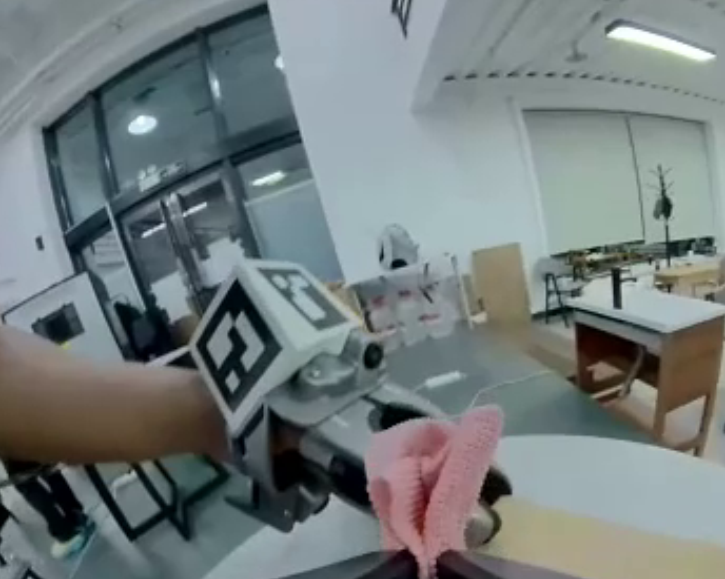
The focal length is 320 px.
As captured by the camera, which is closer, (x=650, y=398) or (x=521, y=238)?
(x=650, y=398)

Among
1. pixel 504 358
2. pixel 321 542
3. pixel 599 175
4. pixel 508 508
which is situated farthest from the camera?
pixel 599 175

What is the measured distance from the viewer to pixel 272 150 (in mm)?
3960

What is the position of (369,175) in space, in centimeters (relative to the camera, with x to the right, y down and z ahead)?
(5.9, -126.1, 366.2)

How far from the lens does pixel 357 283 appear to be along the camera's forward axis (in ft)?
11.034

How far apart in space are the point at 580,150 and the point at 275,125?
3740mm

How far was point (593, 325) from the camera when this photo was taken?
1.212 m

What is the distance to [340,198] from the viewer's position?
12.080 ft

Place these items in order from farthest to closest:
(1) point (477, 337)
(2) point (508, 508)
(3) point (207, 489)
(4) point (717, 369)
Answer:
1. (1) point (477, 337)
2. (3) point (207, 489)
3. (4) point (717, 369)
4. (2) point (508, 508)

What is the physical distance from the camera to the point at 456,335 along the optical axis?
3.085 meters

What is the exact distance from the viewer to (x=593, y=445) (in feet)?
0.679

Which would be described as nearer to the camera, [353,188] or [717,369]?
[717,369]

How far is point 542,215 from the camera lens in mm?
3671

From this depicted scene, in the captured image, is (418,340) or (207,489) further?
(418,340)

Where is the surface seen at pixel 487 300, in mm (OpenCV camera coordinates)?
(1483, 78, 3668)

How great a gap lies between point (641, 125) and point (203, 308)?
647.0cm

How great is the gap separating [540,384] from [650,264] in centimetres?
373.3

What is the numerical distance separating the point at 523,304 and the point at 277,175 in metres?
3.347

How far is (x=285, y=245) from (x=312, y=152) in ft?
3.593

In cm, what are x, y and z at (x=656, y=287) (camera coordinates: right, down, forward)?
(330.9, -27.3, 281.3)

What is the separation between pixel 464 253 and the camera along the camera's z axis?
3705 millimetres

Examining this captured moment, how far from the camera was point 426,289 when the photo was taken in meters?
3.216

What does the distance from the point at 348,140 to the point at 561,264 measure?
287.2 cm
